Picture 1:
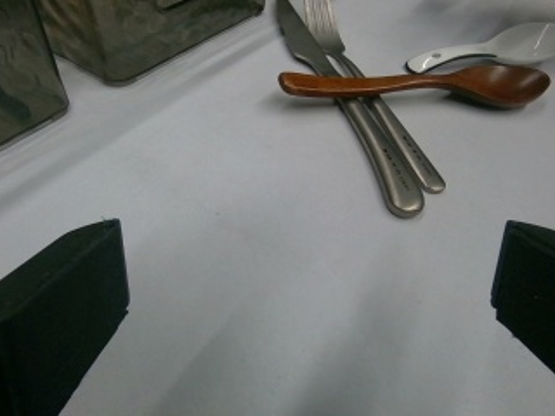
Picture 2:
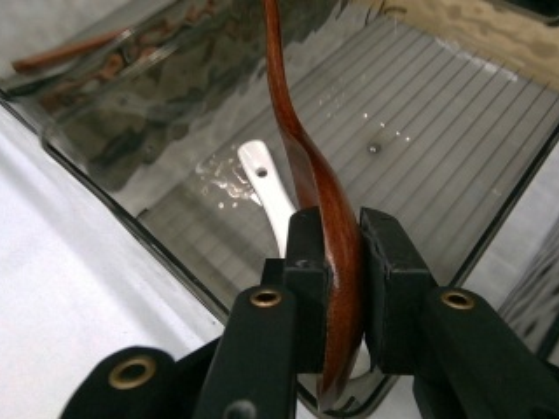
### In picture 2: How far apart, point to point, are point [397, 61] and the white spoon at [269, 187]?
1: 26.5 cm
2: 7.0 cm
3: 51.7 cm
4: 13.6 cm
4

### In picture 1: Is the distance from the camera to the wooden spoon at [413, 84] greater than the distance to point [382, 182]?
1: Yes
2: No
1

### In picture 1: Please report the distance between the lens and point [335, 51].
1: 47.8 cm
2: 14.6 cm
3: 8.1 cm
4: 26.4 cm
4

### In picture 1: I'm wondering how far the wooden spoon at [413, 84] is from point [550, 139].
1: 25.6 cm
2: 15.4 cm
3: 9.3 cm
3

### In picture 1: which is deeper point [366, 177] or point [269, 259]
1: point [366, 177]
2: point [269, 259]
1

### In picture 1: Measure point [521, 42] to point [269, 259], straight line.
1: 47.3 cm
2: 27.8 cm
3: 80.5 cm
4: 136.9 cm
2

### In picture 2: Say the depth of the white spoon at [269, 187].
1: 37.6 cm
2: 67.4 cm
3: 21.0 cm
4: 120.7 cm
3

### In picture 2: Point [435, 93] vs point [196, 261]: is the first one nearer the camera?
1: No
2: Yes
1

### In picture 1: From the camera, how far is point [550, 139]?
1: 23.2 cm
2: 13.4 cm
1

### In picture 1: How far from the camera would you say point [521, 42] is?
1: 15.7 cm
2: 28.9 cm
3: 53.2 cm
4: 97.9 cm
2

